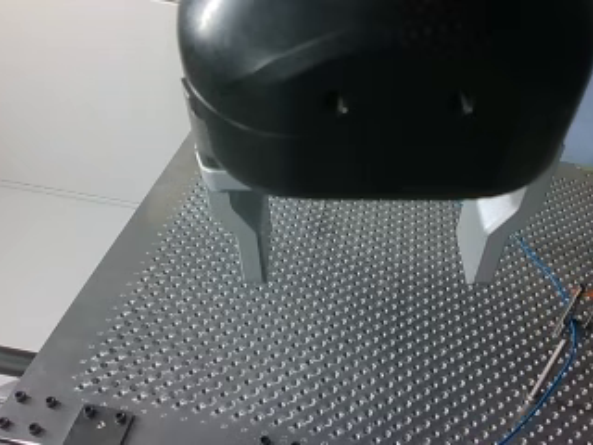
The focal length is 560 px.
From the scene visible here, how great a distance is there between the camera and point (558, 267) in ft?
2.59

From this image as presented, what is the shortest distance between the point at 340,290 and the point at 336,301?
0.070ft

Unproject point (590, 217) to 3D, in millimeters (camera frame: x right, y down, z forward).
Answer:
(478, -8, 896)

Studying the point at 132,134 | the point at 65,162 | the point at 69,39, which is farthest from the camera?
the point at 65,162

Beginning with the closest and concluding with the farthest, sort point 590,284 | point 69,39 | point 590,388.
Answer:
point 590,388 < point 590,284 < point 69,39

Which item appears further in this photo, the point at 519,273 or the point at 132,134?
the point at 132,134

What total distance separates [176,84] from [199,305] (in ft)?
3.36

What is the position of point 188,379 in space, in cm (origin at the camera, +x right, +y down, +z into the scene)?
(-11.4, 16.5, 59.5)

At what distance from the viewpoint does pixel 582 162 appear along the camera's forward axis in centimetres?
105.3

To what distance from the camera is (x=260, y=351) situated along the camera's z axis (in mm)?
630

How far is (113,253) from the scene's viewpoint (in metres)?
0.74

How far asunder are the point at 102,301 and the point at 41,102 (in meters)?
1.23

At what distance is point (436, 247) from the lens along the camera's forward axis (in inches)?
31.62

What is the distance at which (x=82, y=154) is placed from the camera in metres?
1.80

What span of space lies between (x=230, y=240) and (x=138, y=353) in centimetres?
21.5

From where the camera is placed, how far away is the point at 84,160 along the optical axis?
5.951 ft

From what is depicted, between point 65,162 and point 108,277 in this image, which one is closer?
point 108,277

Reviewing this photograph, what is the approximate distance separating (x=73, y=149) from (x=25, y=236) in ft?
1.00

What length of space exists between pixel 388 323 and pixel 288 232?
20.7cm

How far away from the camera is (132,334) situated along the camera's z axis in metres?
0.64

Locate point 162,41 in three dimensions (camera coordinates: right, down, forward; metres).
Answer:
(-0.345, -0.466, 1.494)

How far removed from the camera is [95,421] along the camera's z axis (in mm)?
544

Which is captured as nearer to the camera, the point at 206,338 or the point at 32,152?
the point at 206,338
